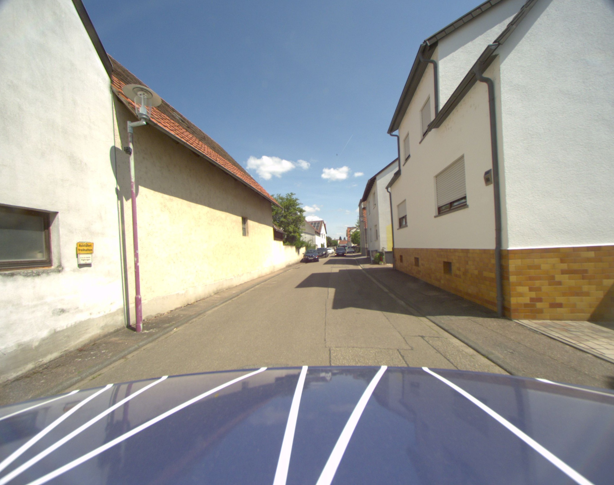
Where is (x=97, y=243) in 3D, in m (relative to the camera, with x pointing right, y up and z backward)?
(-4.08, -0.01, -4.51)

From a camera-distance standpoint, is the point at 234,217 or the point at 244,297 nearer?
the point at 244,297

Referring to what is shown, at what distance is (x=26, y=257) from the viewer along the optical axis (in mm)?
3581

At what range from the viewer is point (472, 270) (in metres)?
5.55

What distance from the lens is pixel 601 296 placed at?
13.2 feet

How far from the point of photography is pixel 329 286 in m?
9.49

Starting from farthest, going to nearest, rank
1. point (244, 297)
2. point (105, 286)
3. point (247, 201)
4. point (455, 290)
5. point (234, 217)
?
point (247, 201) → point (234, 217) → point (244, 297) → point (455, 290) → point (105, 286)

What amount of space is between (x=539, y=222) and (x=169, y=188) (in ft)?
27.9

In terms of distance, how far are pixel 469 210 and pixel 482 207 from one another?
1.69ft

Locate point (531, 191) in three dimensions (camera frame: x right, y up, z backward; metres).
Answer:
(3.98, 0.89, -4.20)

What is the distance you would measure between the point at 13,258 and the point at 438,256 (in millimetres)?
9473

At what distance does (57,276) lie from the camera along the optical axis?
12.3ft

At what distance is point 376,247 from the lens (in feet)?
72.8

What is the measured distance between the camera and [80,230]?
420 centimetres

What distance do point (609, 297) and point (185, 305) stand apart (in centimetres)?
928

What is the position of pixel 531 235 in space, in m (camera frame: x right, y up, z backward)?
(4.00, 0.13, -4.20)

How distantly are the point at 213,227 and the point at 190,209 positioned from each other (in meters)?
1.37

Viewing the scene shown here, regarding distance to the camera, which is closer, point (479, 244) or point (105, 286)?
point (105, 286)

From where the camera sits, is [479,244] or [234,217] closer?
[479,244]

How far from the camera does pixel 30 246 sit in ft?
11.9

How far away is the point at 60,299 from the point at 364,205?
3206cm

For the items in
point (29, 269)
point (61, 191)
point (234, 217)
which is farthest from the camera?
point (234, 217)

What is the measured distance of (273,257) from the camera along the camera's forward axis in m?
16.3
